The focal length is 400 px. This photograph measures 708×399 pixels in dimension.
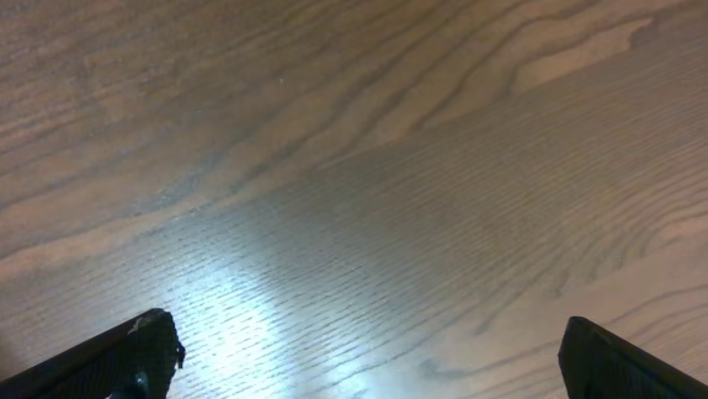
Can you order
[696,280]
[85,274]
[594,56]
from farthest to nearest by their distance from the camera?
[696,280], [594,56], [85,274]

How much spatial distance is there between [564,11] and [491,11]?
5.6 centimetres

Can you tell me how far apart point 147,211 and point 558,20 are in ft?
0.990

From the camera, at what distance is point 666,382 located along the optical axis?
0.203ft

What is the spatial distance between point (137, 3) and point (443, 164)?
0.210 meters

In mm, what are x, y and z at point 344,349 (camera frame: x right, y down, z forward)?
(-7, 114, 303)

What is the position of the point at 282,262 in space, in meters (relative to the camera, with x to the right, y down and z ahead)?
(-0.049, 0.044, 0.276)

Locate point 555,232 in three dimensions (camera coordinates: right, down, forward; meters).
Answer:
(0.163, 0.026, 0.317)

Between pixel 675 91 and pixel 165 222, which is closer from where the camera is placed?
pixel 165 222

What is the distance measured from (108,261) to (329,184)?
0.147m

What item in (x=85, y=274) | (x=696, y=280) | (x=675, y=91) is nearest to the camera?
(x=85, y=274)

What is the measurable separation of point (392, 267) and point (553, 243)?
0.137 m

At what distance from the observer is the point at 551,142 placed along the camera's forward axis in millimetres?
296

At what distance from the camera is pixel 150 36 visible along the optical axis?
0.743ft

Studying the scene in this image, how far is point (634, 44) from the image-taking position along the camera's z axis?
0.290 metres

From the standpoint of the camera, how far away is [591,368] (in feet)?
0.264

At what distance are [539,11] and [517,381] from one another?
30.0 centimetres

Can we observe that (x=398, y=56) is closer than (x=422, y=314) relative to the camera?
Yes

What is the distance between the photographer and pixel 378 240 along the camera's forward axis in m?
0.287

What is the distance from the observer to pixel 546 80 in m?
0.282

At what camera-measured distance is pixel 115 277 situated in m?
0.256

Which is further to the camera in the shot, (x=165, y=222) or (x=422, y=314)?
(x=422, y=314)

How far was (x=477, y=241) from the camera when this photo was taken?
0.304 meters
